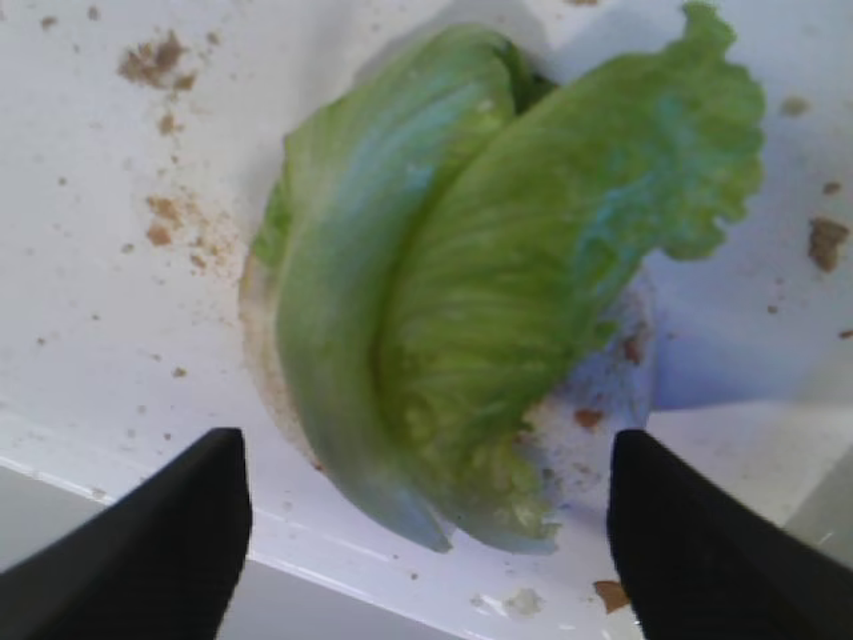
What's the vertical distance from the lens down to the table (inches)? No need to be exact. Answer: Approx. 5 in.
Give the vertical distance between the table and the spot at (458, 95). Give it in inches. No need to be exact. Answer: Approx. 1 in.
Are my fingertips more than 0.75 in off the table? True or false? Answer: True.
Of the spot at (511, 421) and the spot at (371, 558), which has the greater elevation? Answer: The spot at (511, 421).
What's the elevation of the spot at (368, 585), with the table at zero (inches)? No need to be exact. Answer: Approx. 0 in.
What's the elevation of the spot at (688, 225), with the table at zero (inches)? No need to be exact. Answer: Approx. 1 in.
